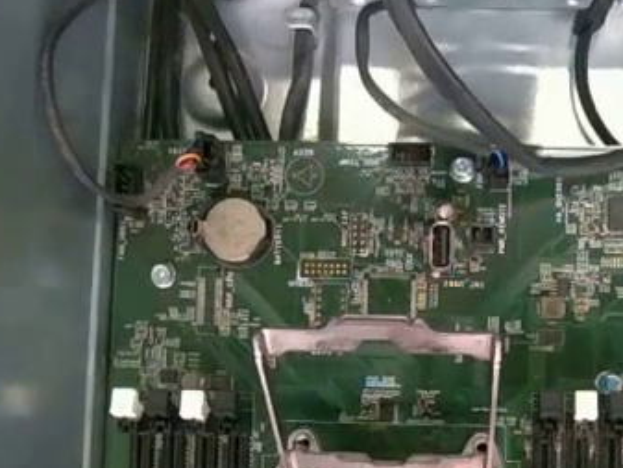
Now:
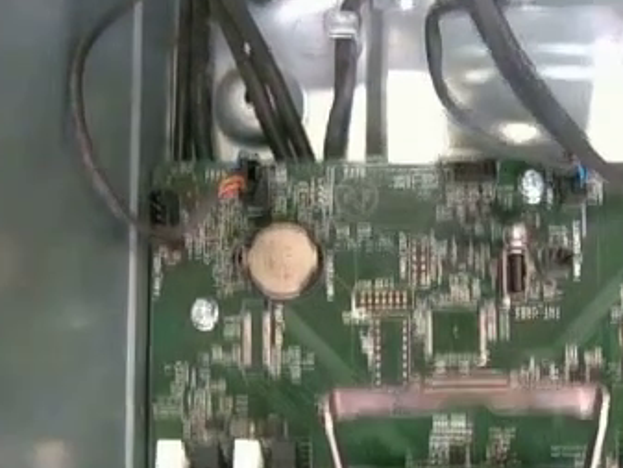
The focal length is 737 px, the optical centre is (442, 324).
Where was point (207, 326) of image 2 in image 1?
[165, 287]
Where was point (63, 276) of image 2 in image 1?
[31, 233]
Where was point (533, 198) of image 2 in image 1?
[463, 183]
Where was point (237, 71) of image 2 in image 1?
[203, 59]
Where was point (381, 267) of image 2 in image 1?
[324, 240]
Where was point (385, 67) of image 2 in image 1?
[339, 59]
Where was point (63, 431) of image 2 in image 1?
[26, 370]
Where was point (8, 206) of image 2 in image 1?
out of view
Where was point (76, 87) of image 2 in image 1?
[49, 67]
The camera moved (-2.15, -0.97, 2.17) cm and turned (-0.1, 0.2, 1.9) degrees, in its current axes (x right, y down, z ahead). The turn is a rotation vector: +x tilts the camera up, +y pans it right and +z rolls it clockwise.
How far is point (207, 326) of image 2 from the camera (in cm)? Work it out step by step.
Same point in image 1: (165, 287)
Lens distortion: small
Without the rotation = (165, 287) rotated by (0.1, -0.2, -1.9) degrees = (161, 295)
Shift in x = 161 − 207 = -46 px
Pixels from centre = 161 − 442 = -281 px
Depth = (focal length × move right − pixels from centre × move ahead) / shift = (737 × (-2.15) − (-281) × 2.17) / (-46) = (-1584.55 − (-609.77)) / (-46) = -974.78 / (-46) = 21.2 cm
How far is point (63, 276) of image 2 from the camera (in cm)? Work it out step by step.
Same point in image 1: (31, 233)
Lens distortion: small
Without the rotation = (31, 233) rotated by (0.1, -0.2, -1.9) degrees = (25, 245)
Shift in x = 25 − 63 = -38 px
Pixels from centre = 25 − 442 = -417 px
Depth = (focal length × move right − pixels from centre × move ahead) / shift = (737 × (-2.15) − (-417) × 2.17) / (-38) = (-1584.55 − (-904.89)) / (-38) = -679.66 / (-38) = 17.9 cm
